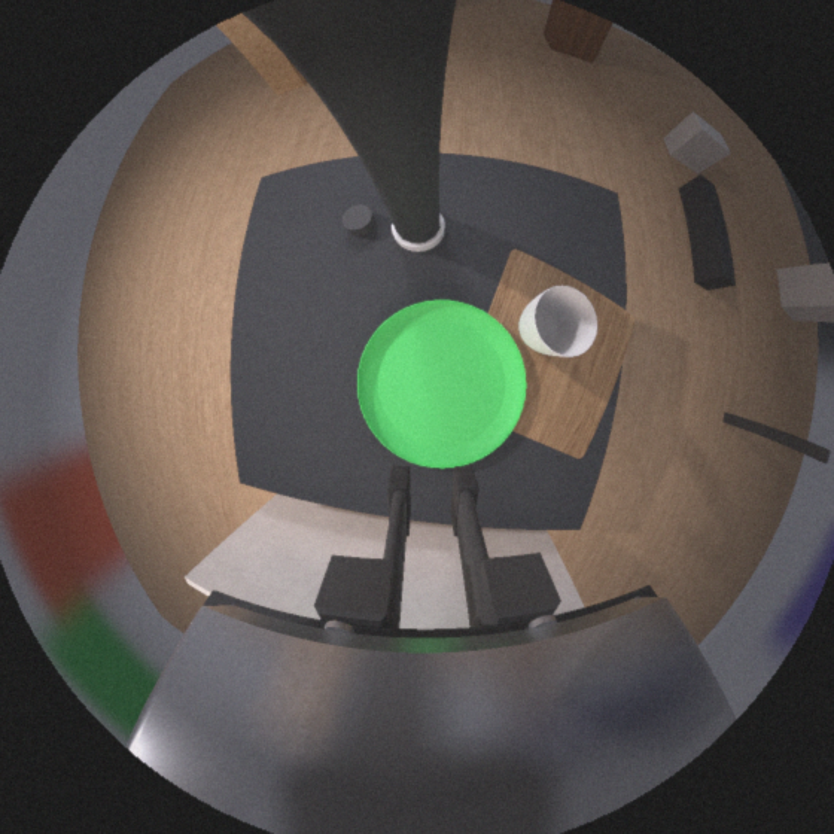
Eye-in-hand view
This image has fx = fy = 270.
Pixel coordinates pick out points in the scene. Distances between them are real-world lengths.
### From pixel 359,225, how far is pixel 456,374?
31.1 centimetres

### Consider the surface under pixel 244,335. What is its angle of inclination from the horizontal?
0°

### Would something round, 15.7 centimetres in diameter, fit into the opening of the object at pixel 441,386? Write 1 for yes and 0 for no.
1

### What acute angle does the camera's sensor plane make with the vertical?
76°

